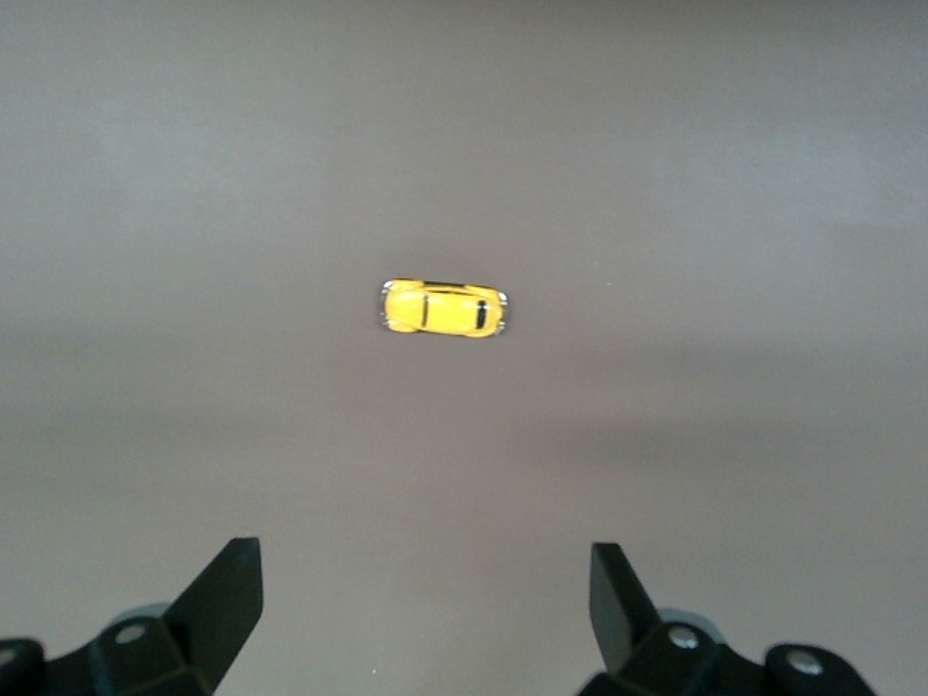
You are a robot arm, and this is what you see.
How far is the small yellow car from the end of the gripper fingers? approximately 34.9 centimeters
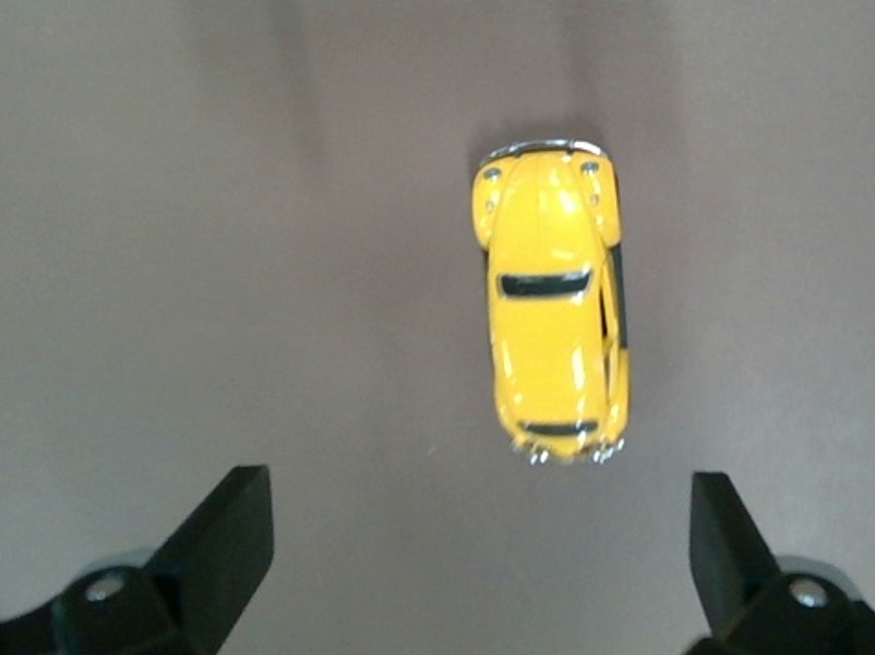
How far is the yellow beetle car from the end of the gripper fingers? approximately 8.8 centimeters
